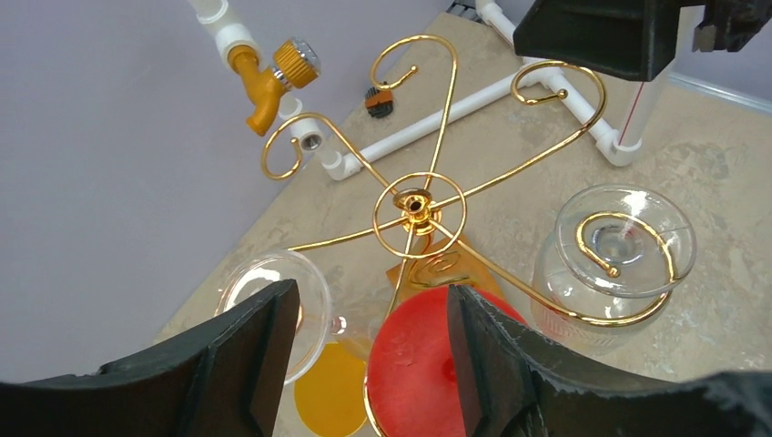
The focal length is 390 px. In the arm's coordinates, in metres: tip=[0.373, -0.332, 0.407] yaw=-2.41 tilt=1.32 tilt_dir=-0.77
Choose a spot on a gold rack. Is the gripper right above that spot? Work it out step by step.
Gold rack: pixel (419, 208)
Where the gripper would land: (398, 311)
Gap right in the picture ≈ 0.009 m
Gap up in the picture ≈ 0.062 m
Picture right, in the arm's axes = (cos(yaw), sin(yaw)) = (cos(-2.41), sin(-2.41)) = (-0.744, -0.668)
Picture up, in the arm's axes = (-sin(yaw), cos(yaw)) = (0.668, -0.744)
Move = gap right * picture right + gap up * picture up = 0.009 * (-0.744, -0.668) + 0.062 * (0.668, -0.744) = (0.035, -0.052) m
Goal = tip + move = (0.373, -0.332) + (0.035, -0.052) = (0.408, -0.384) m
Length of the move = sqrt(0.035^2 + (-0.052)^2) = 0.063 m
Lined up (within 0.02 m)? 0.063 >= 0.02, so no
